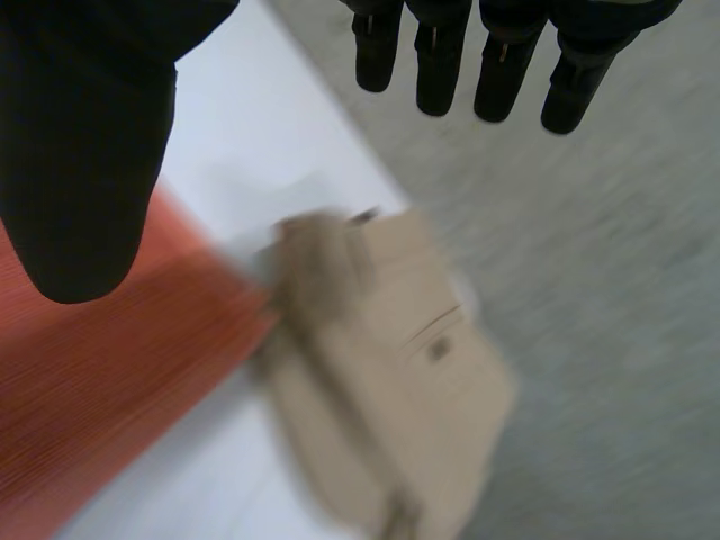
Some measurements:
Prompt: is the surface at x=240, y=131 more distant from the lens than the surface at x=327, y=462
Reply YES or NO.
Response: YES.

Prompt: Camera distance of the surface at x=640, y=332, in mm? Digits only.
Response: 602

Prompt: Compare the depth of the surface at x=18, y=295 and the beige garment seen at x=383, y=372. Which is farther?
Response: beige garment seen at x=383, y=372

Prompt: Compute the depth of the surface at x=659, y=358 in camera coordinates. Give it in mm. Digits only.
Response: 605

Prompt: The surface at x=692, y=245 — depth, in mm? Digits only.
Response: 542

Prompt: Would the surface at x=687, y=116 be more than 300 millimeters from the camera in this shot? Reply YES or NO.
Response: YES.

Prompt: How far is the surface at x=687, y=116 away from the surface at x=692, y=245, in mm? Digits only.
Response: 156

